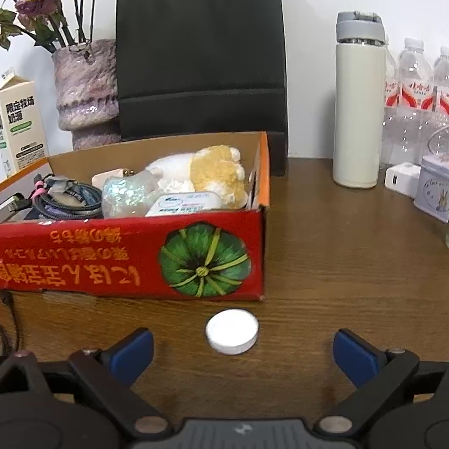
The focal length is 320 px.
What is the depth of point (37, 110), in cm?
39.0
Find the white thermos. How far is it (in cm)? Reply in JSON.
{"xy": [358, 105], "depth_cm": 32.9}
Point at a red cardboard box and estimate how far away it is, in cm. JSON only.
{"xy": [104, 266], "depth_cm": 20.1}
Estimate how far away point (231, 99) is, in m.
0.388
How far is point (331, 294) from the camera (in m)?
0.219
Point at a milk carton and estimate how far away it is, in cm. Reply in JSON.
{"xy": [17, 122], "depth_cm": 36.7}
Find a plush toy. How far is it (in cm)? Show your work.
Location: (201, 173)
Endpoints: (159, 185), (245, 175)
Size in the image = √((245 − 159)² + (185 − 175)²) = 87 px
Physical size ≈ 8.6 cm
Distance = focal length × physical size / size in the image = 320 × 8.6 / 87 = 31.6 cm
